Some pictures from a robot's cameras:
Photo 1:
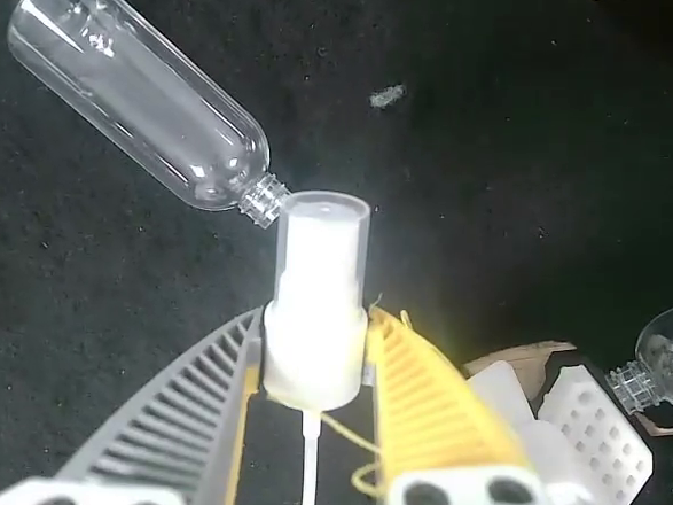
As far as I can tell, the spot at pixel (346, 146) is 22.0 centimetres from the camera.
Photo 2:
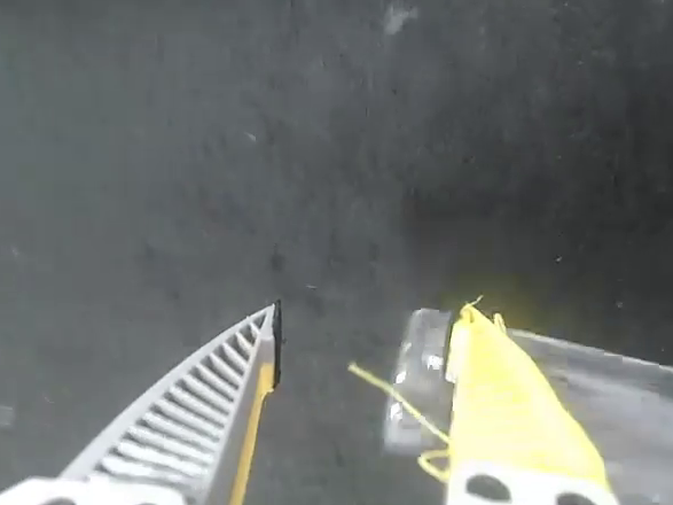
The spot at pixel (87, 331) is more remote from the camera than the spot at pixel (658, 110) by 6.3 centimetres.
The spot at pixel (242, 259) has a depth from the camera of 17.4 centimetres.
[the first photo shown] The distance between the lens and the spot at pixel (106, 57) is 18.9 centimetres.
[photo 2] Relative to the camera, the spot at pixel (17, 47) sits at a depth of 19.9 centimetres.
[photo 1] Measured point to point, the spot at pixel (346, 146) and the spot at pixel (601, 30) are 10.5 centimetres apart.
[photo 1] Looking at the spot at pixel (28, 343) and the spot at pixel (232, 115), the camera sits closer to the spot at pixel (232, 115).
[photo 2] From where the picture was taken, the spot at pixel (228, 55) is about 17.0 centimetres away.
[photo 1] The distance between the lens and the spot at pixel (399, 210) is 22.5 centimetres.
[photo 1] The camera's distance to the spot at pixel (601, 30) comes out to 19.6 centimetres.
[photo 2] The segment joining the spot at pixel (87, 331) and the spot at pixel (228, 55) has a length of 11.4 centimetres.
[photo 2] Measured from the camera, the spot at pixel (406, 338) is 15.8 centimetres away.
